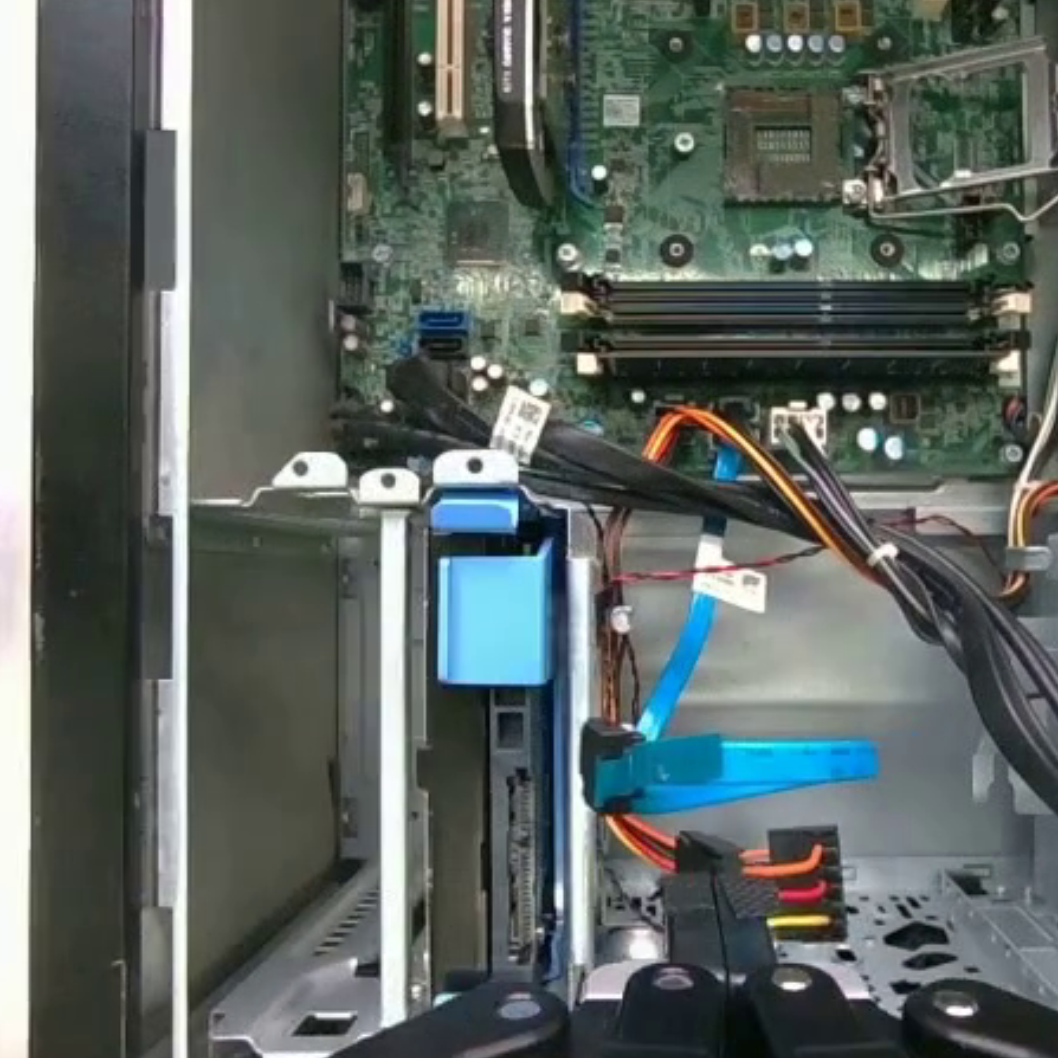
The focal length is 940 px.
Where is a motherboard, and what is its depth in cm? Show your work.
Location: (616, 214)
Edges: (344, 212), (1023, 232)
Apparent size = √((1023 - 344)² + (232 - 212)²) = 679 px
True size ≈ 24.3 cm
Depth = focal length × true size / apparent size = 940 × 24.3 / 679 = 33.6 cm
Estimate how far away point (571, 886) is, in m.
0.203
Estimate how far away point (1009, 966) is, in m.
0.268
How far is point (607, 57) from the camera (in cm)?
33.9
